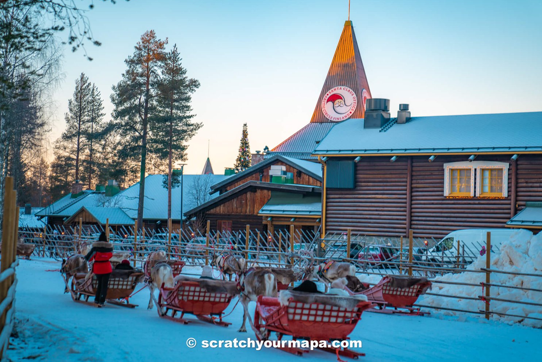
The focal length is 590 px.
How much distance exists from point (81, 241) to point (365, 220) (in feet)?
43.4

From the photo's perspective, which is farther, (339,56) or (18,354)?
(339,56)

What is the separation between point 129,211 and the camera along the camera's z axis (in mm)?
45258

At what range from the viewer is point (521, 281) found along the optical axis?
13.7 m

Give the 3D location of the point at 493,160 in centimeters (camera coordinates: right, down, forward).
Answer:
(965, -90, 2544)

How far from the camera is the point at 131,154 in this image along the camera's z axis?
39896 millimetres

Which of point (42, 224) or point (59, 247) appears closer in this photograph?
point (59, 247)

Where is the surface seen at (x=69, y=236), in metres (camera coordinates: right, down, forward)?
(-9.72, 2.68, 28.39)

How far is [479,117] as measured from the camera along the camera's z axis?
3006cm

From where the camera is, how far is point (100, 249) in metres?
11.7

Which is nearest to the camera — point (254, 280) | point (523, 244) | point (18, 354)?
point (18, 354)

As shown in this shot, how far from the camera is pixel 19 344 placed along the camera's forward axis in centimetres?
825

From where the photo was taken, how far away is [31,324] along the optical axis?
9716 mm

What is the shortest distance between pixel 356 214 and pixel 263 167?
12.2 metres

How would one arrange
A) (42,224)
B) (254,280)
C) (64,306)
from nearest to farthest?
(254,280) → (64,306) → (42,224)

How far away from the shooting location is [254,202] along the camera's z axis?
35103mm

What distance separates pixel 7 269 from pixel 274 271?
28.0 ft

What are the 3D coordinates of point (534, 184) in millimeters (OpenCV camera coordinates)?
(11116, 130, 24669)

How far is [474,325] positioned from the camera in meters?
12.6

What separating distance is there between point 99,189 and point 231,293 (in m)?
47.0

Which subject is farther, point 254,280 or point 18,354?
point 254,280

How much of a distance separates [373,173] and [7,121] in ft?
55.8

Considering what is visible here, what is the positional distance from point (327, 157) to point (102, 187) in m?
33.7
